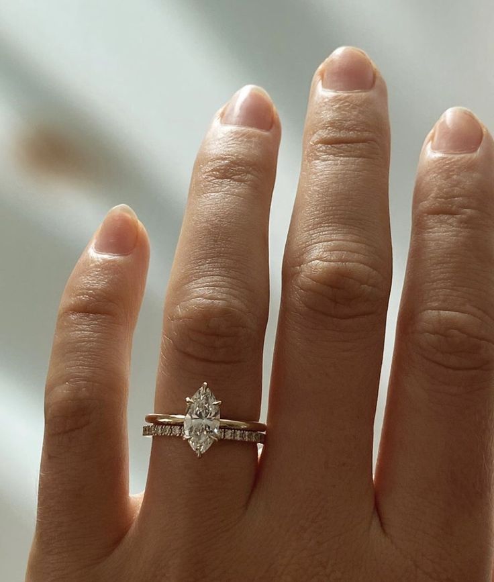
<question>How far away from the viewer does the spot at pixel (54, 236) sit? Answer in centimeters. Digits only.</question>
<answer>24.5</answer>
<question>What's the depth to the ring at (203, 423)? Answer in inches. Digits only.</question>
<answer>7.5</answer>
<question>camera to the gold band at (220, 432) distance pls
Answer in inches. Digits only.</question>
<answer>7.5</answer>
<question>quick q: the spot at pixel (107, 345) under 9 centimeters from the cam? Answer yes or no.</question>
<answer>No.</answer>
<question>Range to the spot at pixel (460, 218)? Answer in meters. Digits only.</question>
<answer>0.197</answer>
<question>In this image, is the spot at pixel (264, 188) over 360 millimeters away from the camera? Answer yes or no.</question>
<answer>No.</answer>
